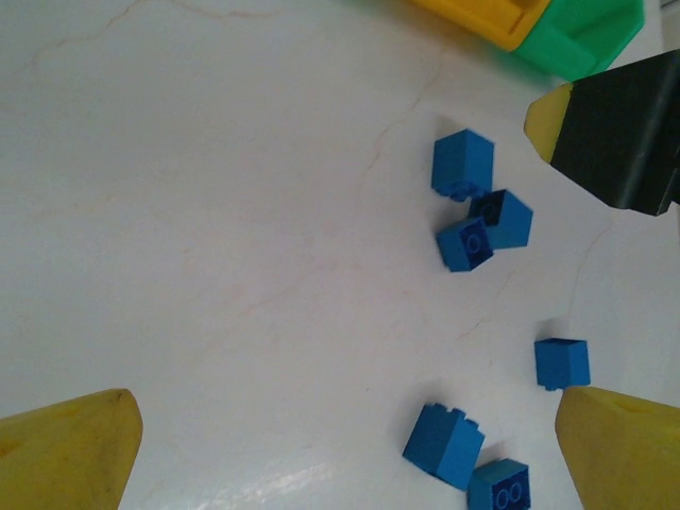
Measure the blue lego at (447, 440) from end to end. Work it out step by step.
Actual size ~ 4.3 cm
Edges: (432, 475), (461, 411)
Size in the image = sqrt((461 - 432)**2 + (475 - 411)**2) = 70 px
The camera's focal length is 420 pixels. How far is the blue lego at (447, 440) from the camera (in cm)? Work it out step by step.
Depth = focal length * actual size / size in the image = 420 * 4.3 / 70 = 25.8 cm
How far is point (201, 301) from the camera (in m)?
0.212
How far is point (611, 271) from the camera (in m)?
0.466
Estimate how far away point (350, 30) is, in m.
0.281
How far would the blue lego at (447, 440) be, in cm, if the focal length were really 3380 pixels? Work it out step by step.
Depth = focal length * actual size / size in the image = 3380 * 4.3 / 70 = 207.6 cm
